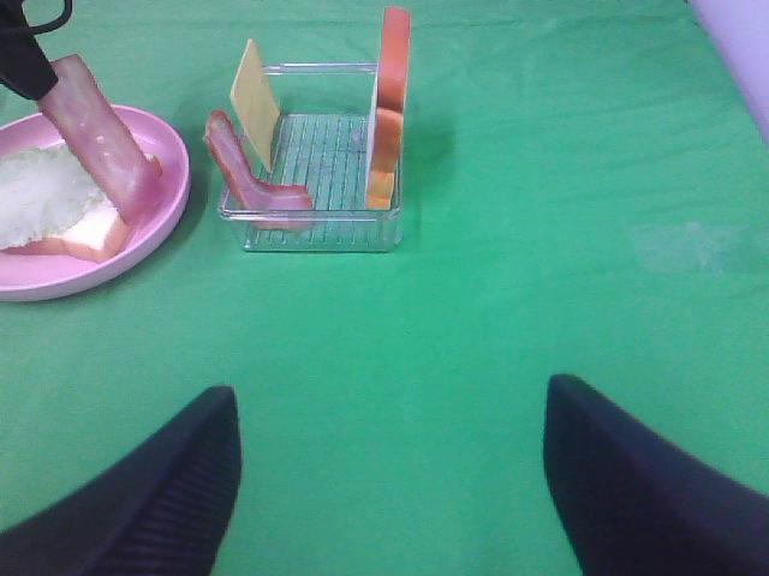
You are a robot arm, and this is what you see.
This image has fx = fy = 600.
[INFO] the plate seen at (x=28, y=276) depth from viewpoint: 45 centimetres
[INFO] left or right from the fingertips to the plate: left
